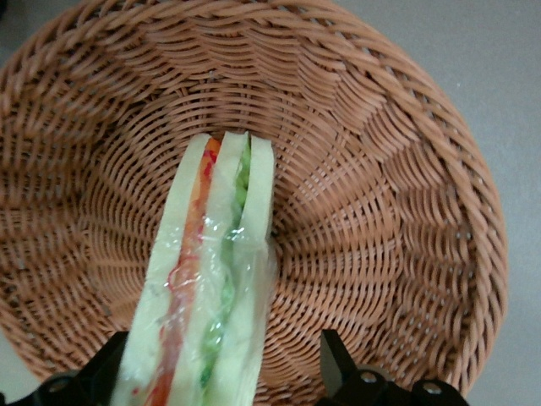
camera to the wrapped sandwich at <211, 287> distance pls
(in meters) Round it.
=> 0.13 meters
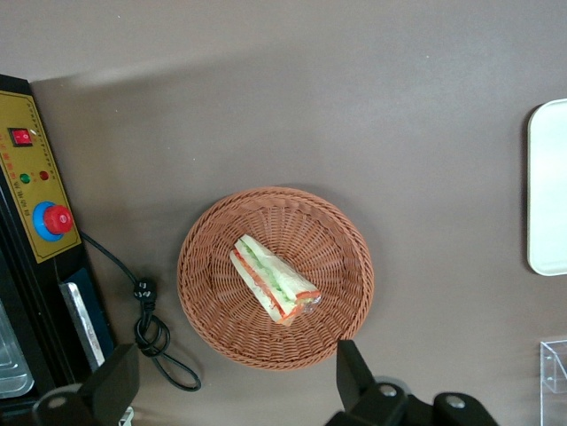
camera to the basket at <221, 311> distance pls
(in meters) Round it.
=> 0.56 meters
